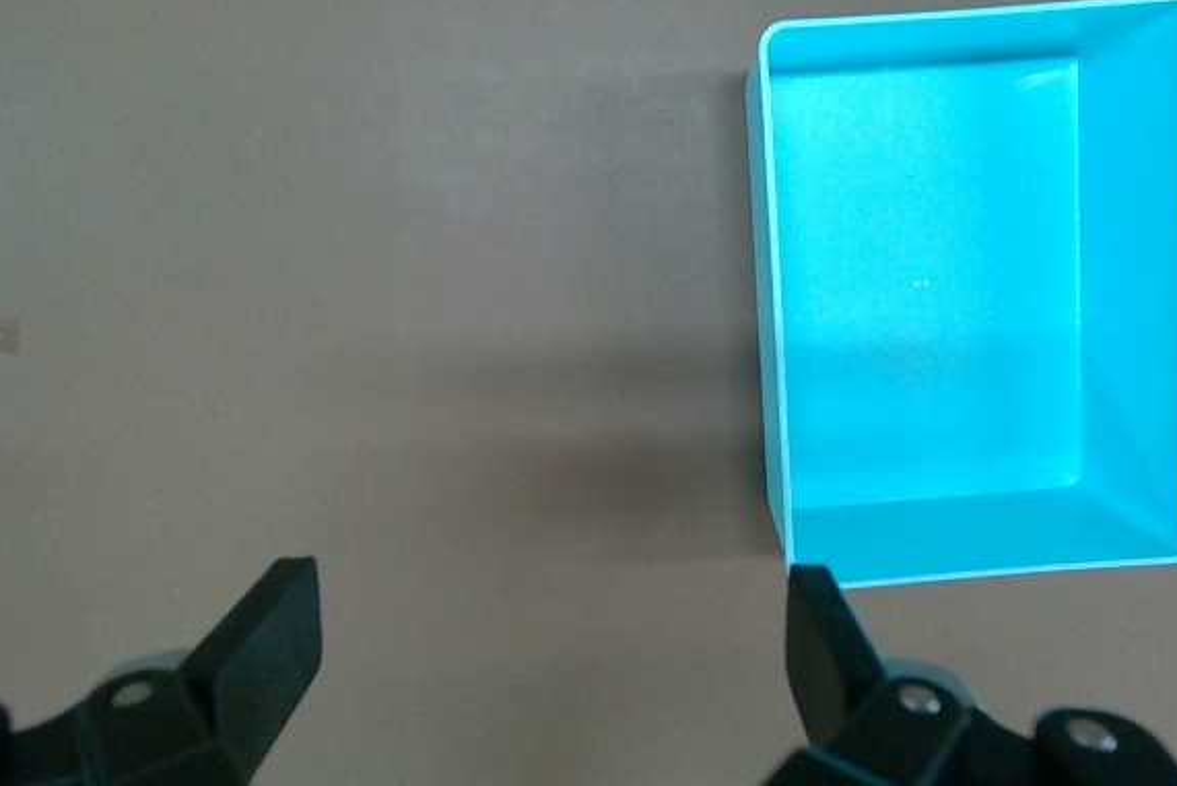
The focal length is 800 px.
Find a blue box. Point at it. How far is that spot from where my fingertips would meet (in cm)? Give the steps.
Where the fingertips would meet: pixel (560, 584), depth ≈ 16.4 cm
Blue box: pixel (774, 314), depth ≈ 45.4 cm
Forward = object depth − fingertip depth = 45.4 − 16.4 = 29.0 cm
Right of the fingertips ≈ 10.2 cm
Down from the fingertips ≈ -4.8 cm
Total distance = √(forward² + right² + down²) = √(29.0² + 10.2² + (-4.8)²) = 31.1 cm
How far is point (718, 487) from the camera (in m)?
0.55
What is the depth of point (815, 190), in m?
0.53
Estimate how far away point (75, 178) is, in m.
0.53
